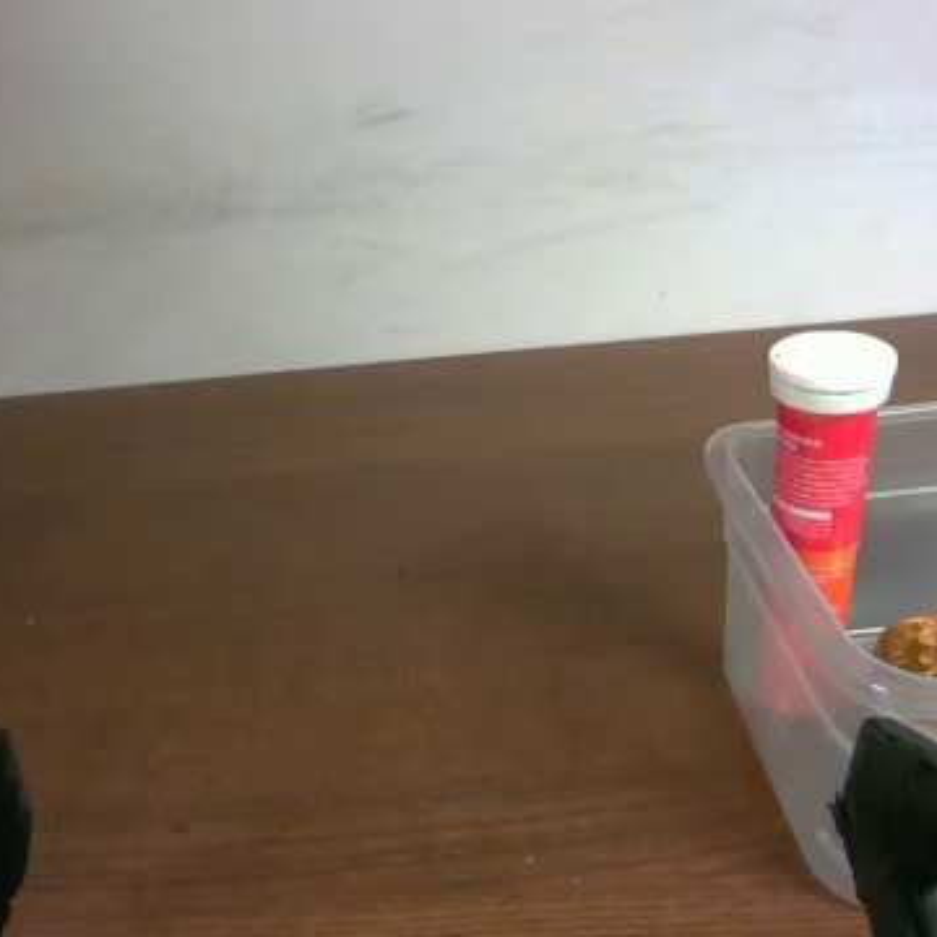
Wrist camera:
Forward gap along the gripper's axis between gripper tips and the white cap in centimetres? Roughly 16 cm
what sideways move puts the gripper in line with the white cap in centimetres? 11 cm right
